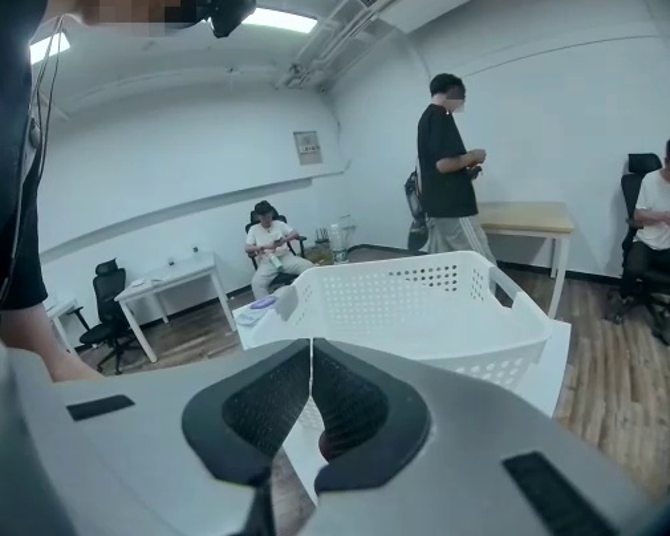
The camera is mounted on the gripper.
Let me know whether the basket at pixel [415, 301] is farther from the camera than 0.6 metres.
no
